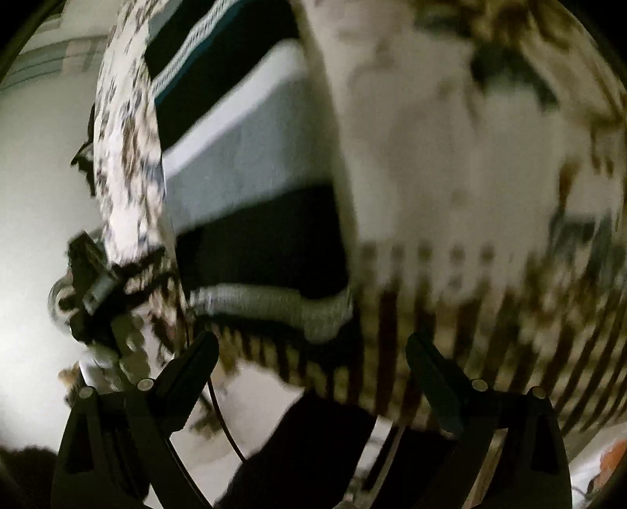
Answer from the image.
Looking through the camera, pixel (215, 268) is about 27.0 cm away.
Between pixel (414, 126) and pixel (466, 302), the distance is 11.4 cm.
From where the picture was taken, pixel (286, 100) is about 15.4 cm away.
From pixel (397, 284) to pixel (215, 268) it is 20.4 cm.
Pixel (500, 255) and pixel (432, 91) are 10.1 cm apart.
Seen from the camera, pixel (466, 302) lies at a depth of 13.5 cm.
